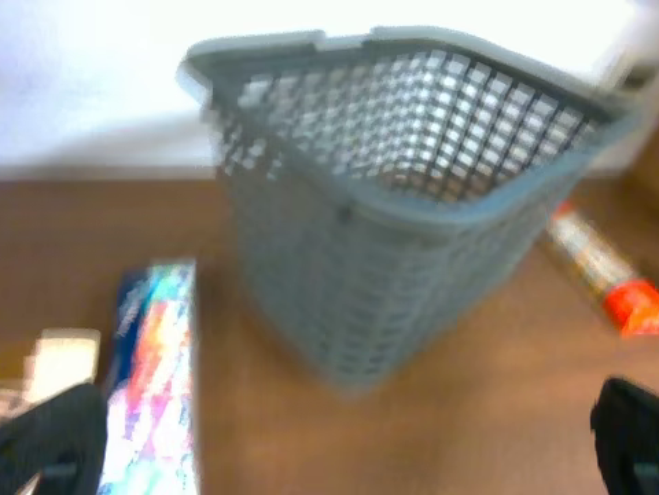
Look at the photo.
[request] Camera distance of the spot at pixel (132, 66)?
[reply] about 635 mm
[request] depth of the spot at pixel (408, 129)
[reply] about 675 mm
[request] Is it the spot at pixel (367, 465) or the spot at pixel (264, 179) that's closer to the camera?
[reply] the spot at pixel (264, 179)
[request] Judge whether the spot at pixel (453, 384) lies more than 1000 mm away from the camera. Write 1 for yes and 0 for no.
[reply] 0
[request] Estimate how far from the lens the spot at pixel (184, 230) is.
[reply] about 631 mm
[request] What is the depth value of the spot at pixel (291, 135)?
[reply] about 306 mm
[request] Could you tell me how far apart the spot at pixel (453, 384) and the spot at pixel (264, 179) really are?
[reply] about 322 mm
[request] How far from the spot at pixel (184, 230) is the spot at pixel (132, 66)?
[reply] about 236 mm
